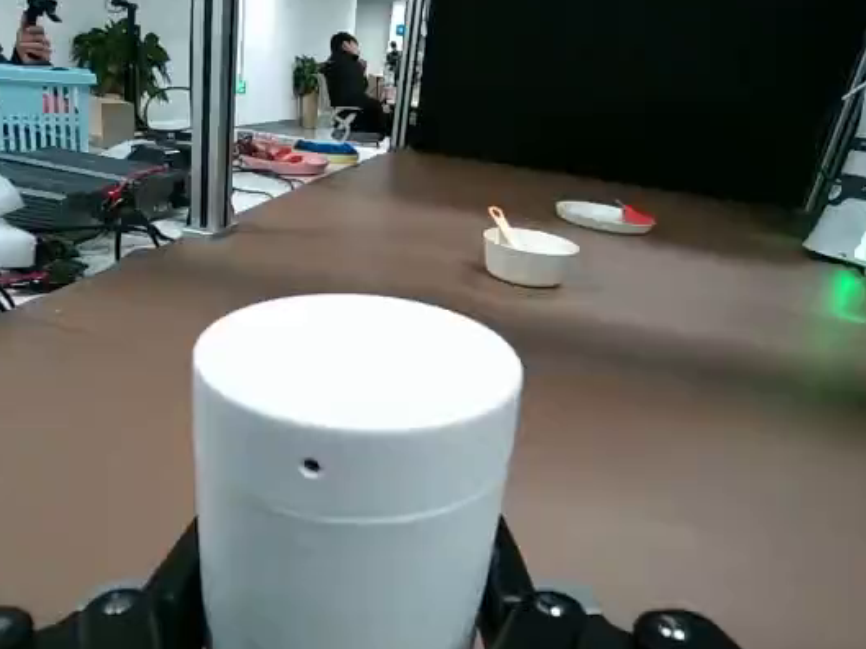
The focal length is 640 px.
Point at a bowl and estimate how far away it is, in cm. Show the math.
Position in the image: (541, 261)
Edges: (485, 257), (575, 257)
Apparent size = 575 - 485 = 90 px
Real size ≈ 10.7 cm
Depth = focal length × real size / apparent size = 640 × 10.7 / 90 = 76.1 cm
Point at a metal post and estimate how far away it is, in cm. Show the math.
Position in the image: (216, 149)
Edges: (193, 82), (234, 82)
Apparent size = 234 - 193 = 41 px
Real size ≈ 4.7 cm
Depth = focal length × real size / apparent size = 640 × 4.7 / 41 = 73.4 cm
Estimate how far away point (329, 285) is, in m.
0.69
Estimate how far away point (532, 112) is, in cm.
180.0
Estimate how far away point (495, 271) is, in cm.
78.2
